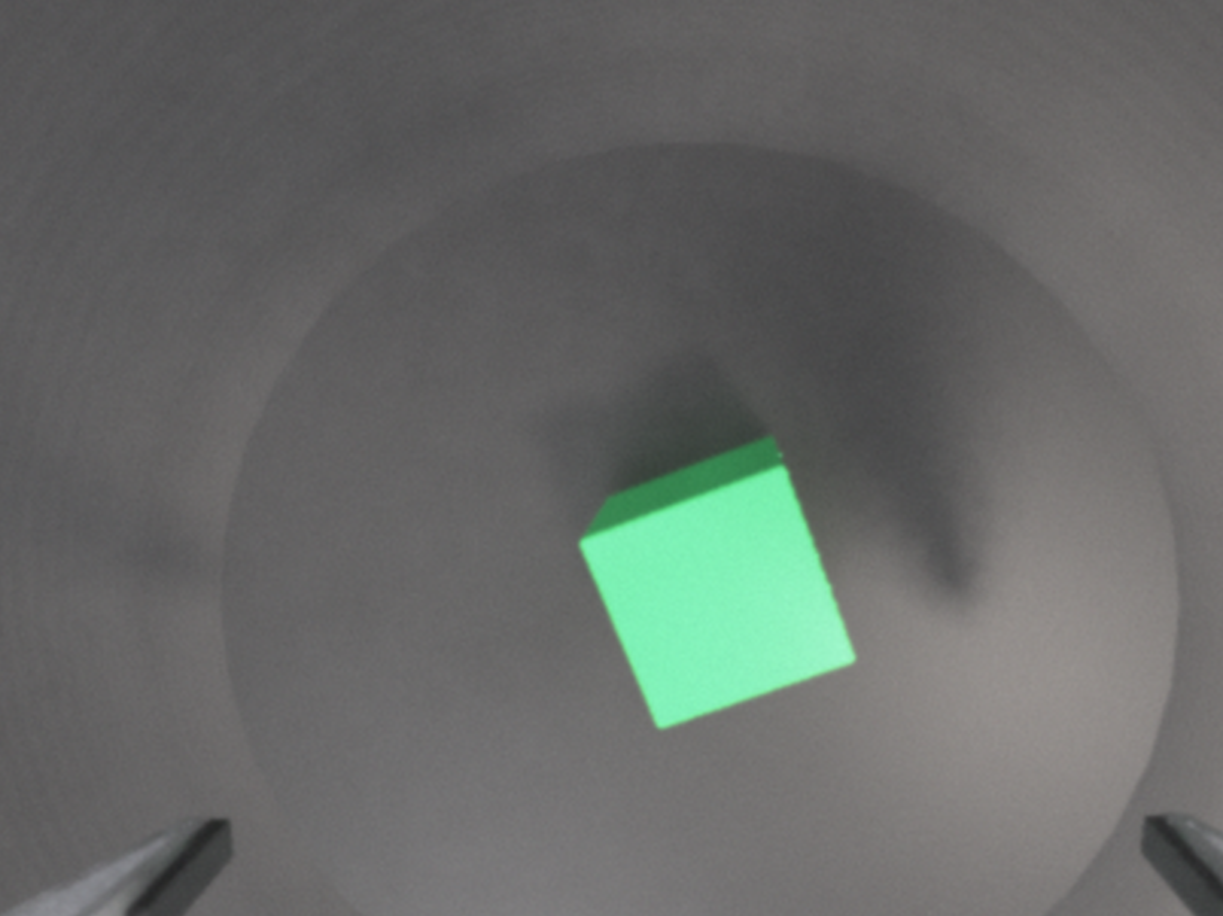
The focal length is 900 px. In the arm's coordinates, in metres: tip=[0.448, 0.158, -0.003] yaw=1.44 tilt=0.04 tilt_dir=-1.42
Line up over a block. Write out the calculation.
Block: pixel (716, 582)
Spot straight below the gripper: (701, 685)
Error right in the picture ≈ 0.002 m
Error up in the picture ≈ 0.025 m
Picture right, in the arm's axes = (cos(yaw), sin(yaw)) = (cos(1.44), sin(1.44)) = (0.130, 0.991)
Picture up, in the arm's axes = (-sin(yaw), cos(yaw)) = (-0.991, 0.130)
Move = error right × picture right + error up × picture up = 0.002 × (0.130, 0.991) + 0.025 × (-0.991, 0.130) = (-0.025, 0.005) m
New position = tip + move = (0.448, 0.158) + (-0.025, 0.005) = (0.423, 0.163) m
Distance to move = √((-0.025)² + 0.005²) = 0.025 m
Lined up already (within 0.02 m)? 0.025 ≥ 0.02, so no
